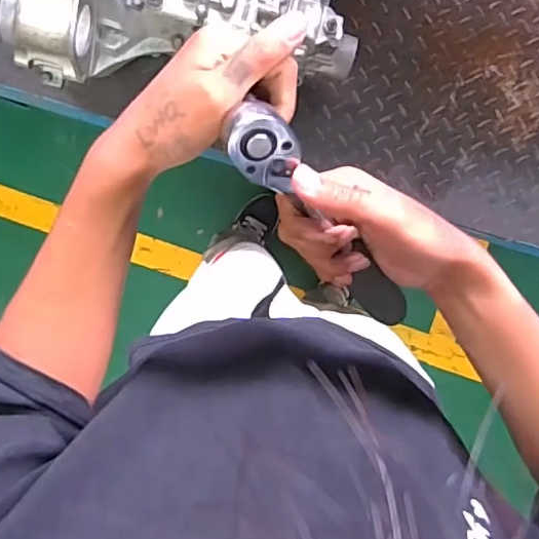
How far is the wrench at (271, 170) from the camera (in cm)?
41.0
